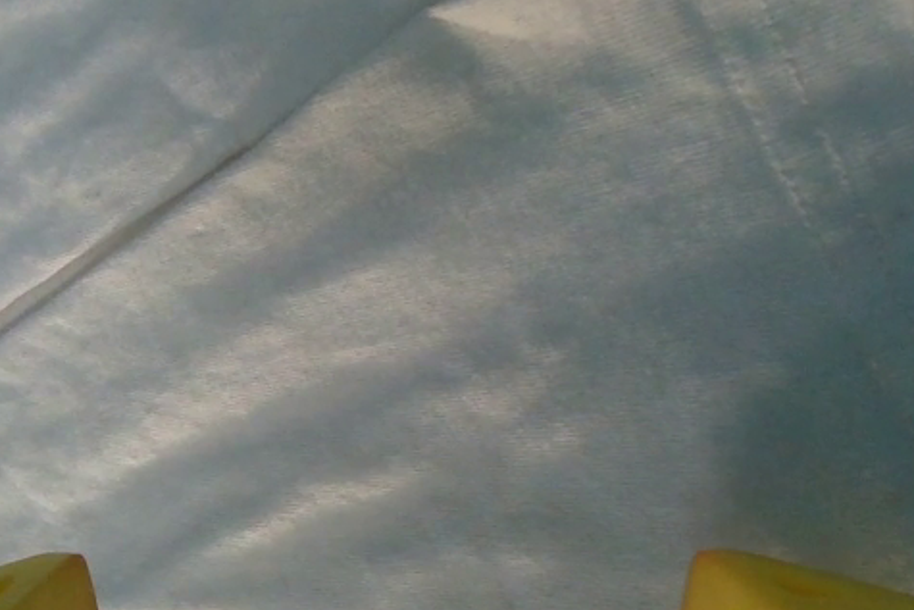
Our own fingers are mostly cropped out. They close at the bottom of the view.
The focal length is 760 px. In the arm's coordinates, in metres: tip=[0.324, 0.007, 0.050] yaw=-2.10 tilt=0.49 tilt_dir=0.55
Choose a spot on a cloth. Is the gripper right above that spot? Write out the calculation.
Cloth: pixel (580, 279)
Spot straight below the gripper: (484, 467)
Offset right in the image ≈ 0.014 m
Offset up in the image ≈ 0.034 m
Image right, in the arm's axes = (cos(yaw), sin(yaw)) = (cos(-2.10), sin(-2.10)) = (-0.505, -0.863)
Image up, in the arm's axes = (-sin(yaw), cos(yaw)) = (0.863, -0.505)
Move = offset right × image right + offset up × image up = 0.014 × (-0.505, -0.863) + 0.034 × (0.863, -0.505) = (0.022, -0.029) m
Goal = tip + move = (0.324, 0.007) + (0.022, -0.029) = (0.346, -0.022) m
Distance to move = √(0.022² + (-0.029)²) = 0.036 m
Lined up (within 0.02 m)? 0.036 ≥ 0.02, so no
